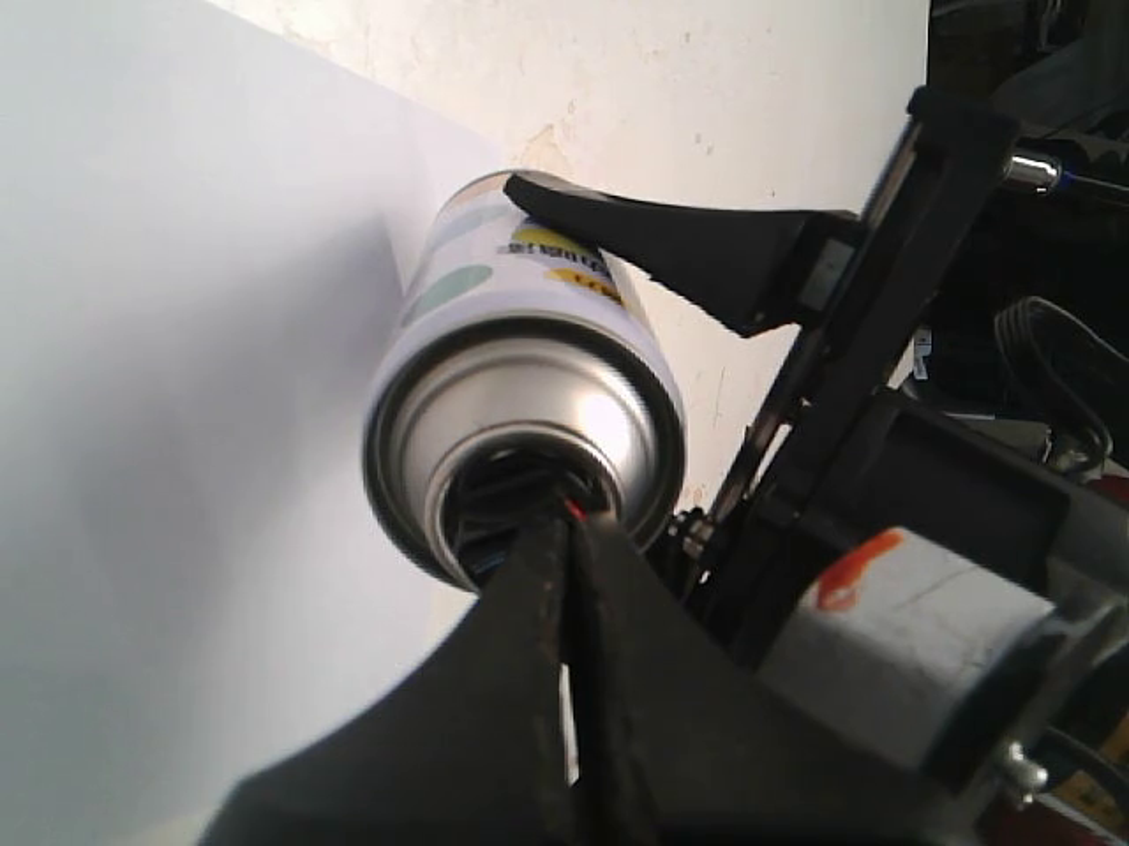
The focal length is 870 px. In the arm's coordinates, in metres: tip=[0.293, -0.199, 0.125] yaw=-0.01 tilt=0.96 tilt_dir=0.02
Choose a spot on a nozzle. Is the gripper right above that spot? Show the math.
Nozzle: at (515, 485)
Going straight down, the gripper lands at: (47, 403)
Gap right in the picture ~ 0.012 m
Gap up in the picture ~ 0.009 m (measured in the arm's xy plane; from this camera angle, the point appears below the landing spot)
Picture right, in the arm's axes = (cos(yaw), sin(yaw)) = (cos(-0.01), sin(-0.01)) = (1.000, -0.010)
Picture up, in the arm's axes = (-sin(yaw), cos(yaw)) = (0.010, 1.000)
Move = gap right * picture right + gap up * picture up = 0.012 * (1.000, -0.010) + 0.009 * (0.010, 1.000) = (0.012, 0.009) m
Goal = tip + move = (0.293, -0.199) + (0.012, 0.009) = (0.305, -0.190) m
Length of the move = sqrt(0.012**2 + 0.009**2) = 0.015 m
Lined up (within 0.02 m)? 0.015 < 0.02, so yes
